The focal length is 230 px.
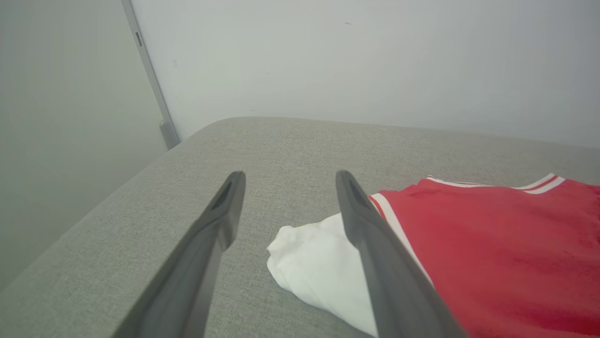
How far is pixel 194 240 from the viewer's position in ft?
0.226

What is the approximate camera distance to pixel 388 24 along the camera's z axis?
1.646ft

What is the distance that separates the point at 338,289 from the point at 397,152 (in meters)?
0.229

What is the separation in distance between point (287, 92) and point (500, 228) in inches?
22.54

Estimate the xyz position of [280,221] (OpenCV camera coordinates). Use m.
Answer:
(-0.019, 0.063, 0.245)

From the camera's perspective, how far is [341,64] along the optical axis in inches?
22.73

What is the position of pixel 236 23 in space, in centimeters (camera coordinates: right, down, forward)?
(-15.9, -36.2, 59.5)

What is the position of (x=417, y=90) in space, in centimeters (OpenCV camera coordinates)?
(29.5, -17.6, 55.8)

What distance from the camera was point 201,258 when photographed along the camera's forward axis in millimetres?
65

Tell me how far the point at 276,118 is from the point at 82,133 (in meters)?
0.519

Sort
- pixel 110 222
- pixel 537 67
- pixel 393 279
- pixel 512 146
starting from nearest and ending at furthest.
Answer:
pixel 393 279, pixel 110 222, pixel 512 146, pixel 537 67

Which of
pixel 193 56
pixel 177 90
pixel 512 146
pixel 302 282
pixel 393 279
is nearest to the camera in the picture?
pixel 393 279

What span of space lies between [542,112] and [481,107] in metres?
0.133

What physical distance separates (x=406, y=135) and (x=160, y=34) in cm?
73.8

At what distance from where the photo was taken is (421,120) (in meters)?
0.597

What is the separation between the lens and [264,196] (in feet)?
0.905

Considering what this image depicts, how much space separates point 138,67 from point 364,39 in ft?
2.193

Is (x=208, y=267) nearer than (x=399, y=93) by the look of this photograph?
Yes

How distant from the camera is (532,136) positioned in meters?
0.537

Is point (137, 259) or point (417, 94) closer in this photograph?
point (137, 259)

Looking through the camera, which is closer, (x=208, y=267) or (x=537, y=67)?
(x=208, y=267)

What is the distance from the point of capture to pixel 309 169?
31.5cm

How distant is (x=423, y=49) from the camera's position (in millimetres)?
508
